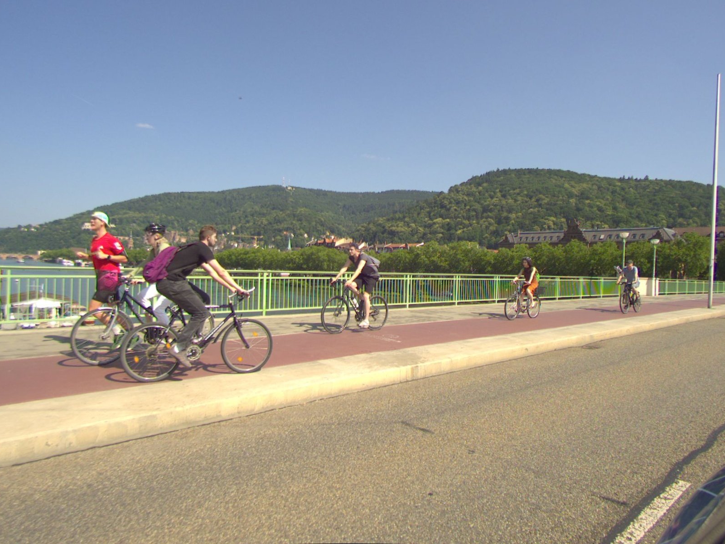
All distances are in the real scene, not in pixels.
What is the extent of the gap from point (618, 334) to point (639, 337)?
485 millimetres

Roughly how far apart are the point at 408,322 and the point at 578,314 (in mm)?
6355

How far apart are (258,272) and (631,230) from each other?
23022mm

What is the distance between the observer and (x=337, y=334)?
8.27 metres

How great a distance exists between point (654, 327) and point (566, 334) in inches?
193

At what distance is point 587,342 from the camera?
998 centimetres

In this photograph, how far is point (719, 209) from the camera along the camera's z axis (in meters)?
19.9

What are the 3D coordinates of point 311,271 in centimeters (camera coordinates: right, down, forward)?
(-131, -2, 1139)

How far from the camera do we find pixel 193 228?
5008 millimetres

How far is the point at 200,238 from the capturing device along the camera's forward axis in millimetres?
5134

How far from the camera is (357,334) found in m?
8.41

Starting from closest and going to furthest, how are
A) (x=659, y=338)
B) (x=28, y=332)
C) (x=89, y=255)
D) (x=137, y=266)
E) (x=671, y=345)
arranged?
(x=137, y=266), (x=89, y=255), (x=28, y=332), (x=671, y=345), (x=659, y=338)

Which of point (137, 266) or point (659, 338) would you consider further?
point (659, 338)

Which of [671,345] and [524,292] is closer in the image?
[671,345]

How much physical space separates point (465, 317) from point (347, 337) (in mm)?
4951

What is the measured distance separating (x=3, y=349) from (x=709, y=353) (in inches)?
475

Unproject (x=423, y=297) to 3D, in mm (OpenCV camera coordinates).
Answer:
(1927, 778, 14345)

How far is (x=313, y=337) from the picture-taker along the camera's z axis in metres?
7.90

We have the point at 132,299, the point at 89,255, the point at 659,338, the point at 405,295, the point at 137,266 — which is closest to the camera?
the point at 137,266

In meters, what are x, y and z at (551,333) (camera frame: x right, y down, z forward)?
(4.06, 1.27, 9.80)

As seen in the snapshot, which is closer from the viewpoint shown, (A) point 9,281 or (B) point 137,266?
(B) point 137,266

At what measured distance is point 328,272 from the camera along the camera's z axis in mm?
11790

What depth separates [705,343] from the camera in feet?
33.6
